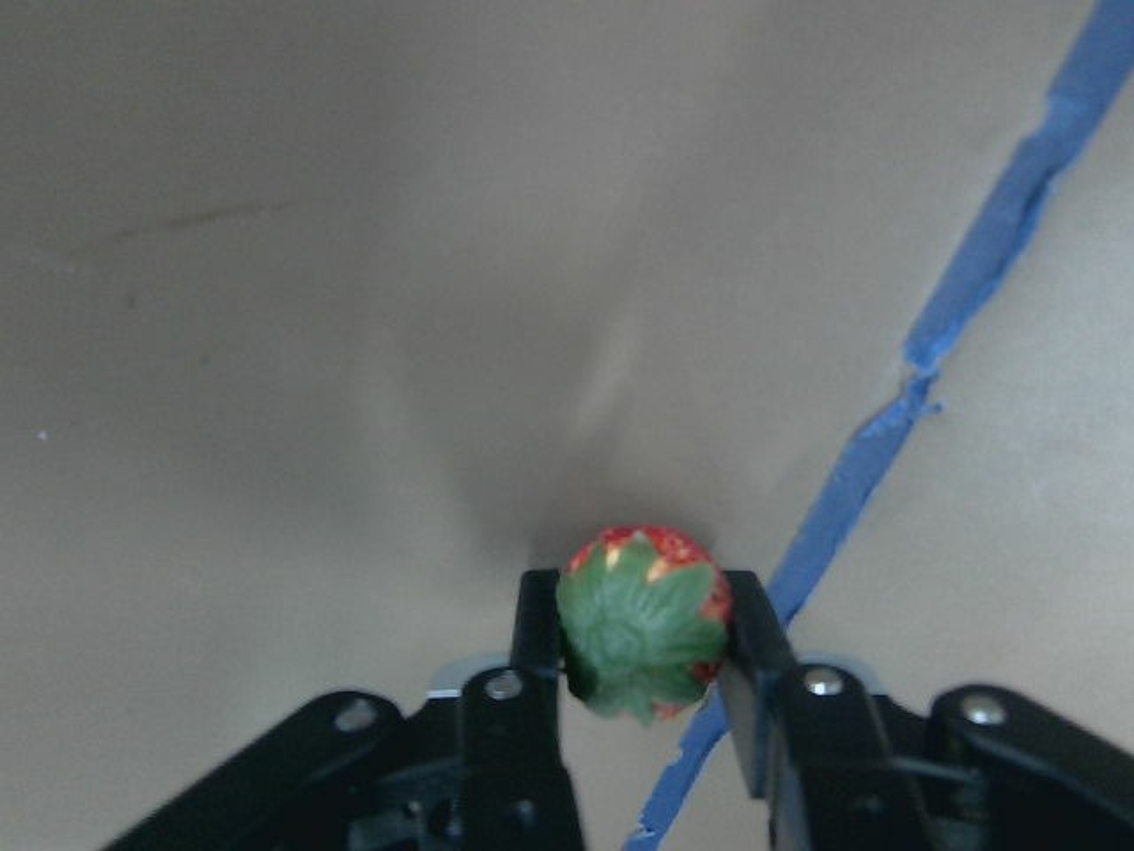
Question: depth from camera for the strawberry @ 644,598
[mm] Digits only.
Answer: 128

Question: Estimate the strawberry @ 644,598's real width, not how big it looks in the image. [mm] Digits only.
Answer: 26

